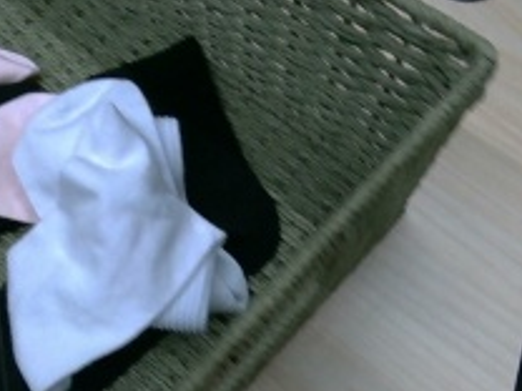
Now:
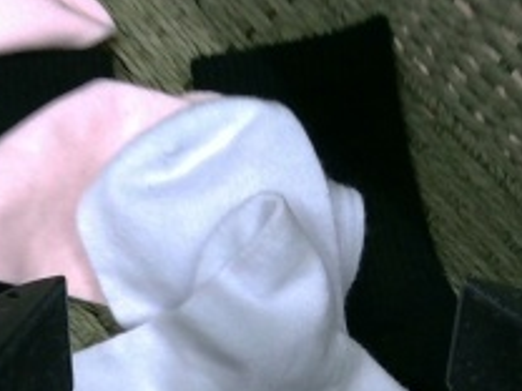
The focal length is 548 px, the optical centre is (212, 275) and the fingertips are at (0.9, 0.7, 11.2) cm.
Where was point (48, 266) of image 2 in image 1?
out of view
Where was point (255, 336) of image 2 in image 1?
[109, 186]
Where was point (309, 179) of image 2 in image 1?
[139, 108]
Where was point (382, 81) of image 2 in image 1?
[200, 74]
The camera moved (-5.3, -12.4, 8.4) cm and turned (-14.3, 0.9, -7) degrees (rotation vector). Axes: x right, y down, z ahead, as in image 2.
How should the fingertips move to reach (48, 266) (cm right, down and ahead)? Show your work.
Match in image 1: out of view, so can't triangulate
Depth ≈ 18.9 cm
Right of the camera = (x - centre x) × depth / focal length = (48 - 212) × 18.9 / 548 = -5.7 cm
Down from the camera = (y - centre y) × depth / focal length = (266 - 275) × 18.9 / 548 = -0.3 cm
From the fingertips = (right, down, depth) - fingertips = (-5.7, -0.3, 18.9) - (0.9, 0.7, 11.2) = (-6.6, -1.0, 7.7) cm
Between the fingers? no
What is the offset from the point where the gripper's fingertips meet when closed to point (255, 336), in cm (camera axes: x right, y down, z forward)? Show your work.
Match in image 1: (109, 186)
Lens distortion: small
Corrected for the turn = (109, 186) rotated by (14.3, -0.9, 7) degrees = (113, 22)
Parallax in y = 22 - 336 = -314 px
Pixels from centre = 22 - 275 = -253 px
Depth = (focal length × move down - pixels from centre × move ahead) / parallax = (548 × (-12.4) - (-253) × 8.4) / (-314) = (-6795.2 - (-2125.2)) / (-314) = -4670 / (-314) = 14.9 cm
Right of the camera = (x - centre x) × depth / focal length = (255 - 212) × 14.9 / 548 = 1.2 cm
Down from the camera = (y - centre y) × depth / focal length = (336 - 275) × 14.9 / 548 = 1.7 cm
From the fingertips = (right, down, depth) - fingertips = (1.2, 1.7, 14.9) - (0.9, 0.7, 11.2) = (0.3, 1.0, 3.7) cm
Between the fingers? no
